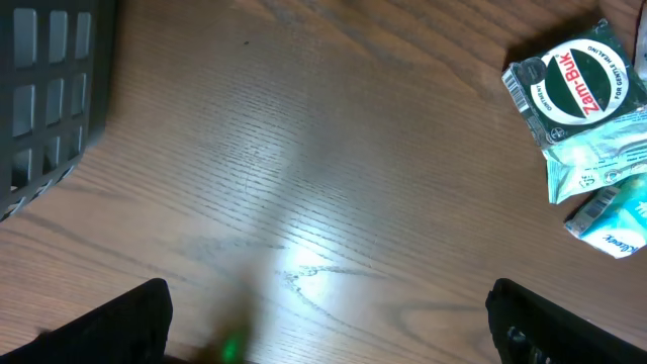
Before approaching the small barcode at pixel (511, 82), the arm must first move 13 centimeters right and 3 centimeters up.
The axial distance from the jaws to the small barcode at pixel (511, 82) is 17 centimeters.
Taken left-right from the claw, the teal packet at pixel (608, 223) is located 23 centimeters right.
Counting only the direction the gripper points, the teal packet at pixel (608, 223) is ahead of the jaw tips by 15 centimeters.
